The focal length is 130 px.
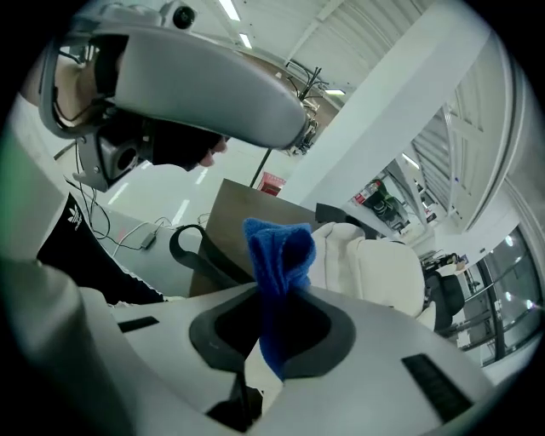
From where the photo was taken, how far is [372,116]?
28.6 centimetres

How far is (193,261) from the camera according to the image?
0.548 feet

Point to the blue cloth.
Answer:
(277,256)

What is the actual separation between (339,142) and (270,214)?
0.394m

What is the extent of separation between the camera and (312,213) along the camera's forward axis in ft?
1.350

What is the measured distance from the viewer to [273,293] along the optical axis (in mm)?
85

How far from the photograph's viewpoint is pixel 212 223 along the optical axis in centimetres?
22.9

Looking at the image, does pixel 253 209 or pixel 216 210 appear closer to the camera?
pixel 216 210

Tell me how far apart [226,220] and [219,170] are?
1.830 metres

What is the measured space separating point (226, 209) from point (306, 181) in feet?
1.373

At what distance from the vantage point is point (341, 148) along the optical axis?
15.97 inches

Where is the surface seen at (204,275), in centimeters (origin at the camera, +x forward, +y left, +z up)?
(16.6, 10.5, -8.2)

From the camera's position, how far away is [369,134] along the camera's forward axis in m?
0.329

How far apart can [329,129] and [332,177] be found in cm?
23.7

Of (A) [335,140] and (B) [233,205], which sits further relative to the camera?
(A) [335,140]

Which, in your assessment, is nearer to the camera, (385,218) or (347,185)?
(347,185)

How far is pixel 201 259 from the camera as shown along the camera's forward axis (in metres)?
0.167

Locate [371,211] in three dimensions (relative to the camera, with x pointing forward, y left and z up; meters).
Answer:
(1.078, -0.930, 0.080)
